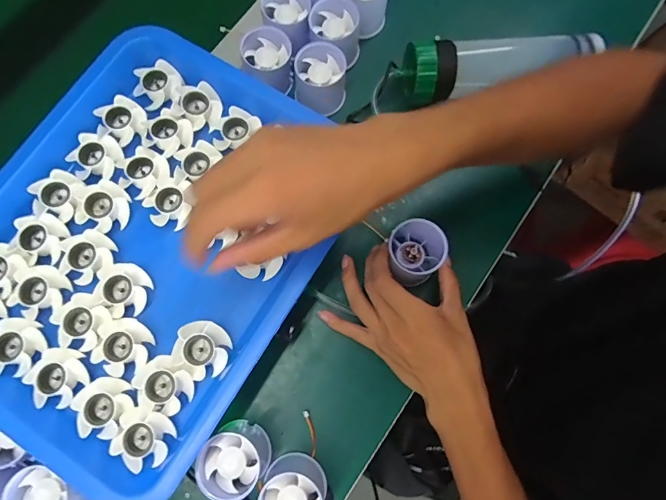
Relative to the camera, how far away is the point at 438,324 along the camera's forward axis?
33.5 centimetres

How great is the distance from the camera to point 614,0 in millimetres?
546

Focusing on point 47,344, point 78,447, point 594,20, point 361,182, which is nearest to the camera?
point 361,182

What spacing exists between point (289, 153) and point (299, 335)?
0.218 m

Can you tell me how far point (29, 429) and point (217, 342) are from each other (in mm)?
142

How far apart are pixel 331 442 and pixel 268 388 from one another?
76mm

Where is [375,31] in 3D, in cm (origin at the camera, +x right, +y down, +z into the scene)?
(4.7, -24.6, 45.8)

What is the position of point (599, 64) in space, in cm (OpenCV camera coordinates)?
(19.3, -13.4, 30.1)

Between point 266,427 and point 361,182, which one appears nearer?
point 361,182

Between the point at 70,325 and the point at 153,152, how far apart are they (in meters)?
0.159

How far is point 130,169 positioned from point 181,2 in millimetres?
1566

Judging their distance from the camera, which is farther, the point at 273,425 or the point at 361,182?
the point at 273,425

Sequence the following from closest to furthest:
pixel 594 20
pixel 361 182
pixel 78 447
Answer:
pixel 361 182 → pixel 78 447 → pixel 594 20

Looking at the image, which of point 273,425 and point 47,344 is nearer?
point 47,344

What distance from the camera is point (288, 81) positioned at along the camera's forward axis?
41.1 cm

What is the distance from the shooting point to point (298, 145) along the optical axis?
0.726 feet

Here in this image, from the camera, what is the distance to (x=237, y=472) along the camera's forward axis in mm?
316

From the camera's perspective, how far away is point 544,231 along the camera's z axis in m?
0.977

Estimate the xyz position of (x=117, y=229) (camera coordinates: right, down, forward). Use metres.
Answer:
(-0.187, -0.017, 0.336)

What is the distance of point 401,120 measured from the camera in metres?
0.250

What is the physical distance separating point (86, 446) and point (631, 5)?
791 millimetres

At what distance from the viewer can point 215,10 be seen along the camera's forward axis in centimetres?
160.5

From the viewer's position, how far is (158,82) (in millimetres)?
363
